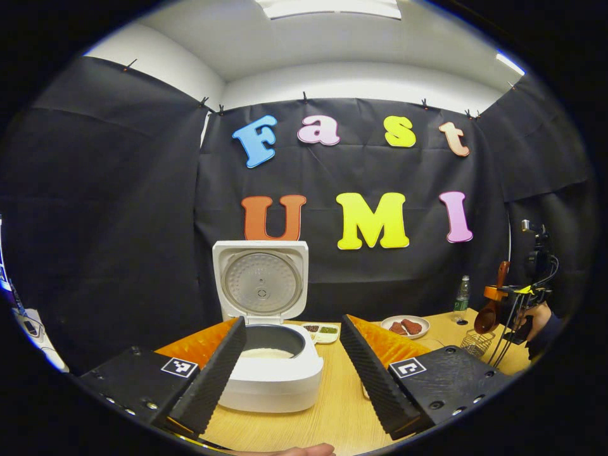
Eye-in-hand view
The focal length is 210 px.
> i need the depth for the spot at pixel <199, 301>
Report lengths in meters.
It's about 0.806 m away.
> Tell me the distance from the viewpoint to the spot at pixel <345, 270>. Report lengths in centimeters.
Roughly 82.7 cm.
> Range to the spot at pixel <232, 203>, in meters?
About 0.922 m.
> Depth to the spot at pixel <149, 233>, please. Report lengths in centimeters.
Approximately 63.3 cm.
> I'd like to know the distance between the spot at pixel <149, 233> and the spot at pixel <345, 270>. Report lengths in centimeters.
They're about 83.1 cm apart.
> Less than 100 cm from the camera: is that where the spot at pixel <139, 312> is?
yep
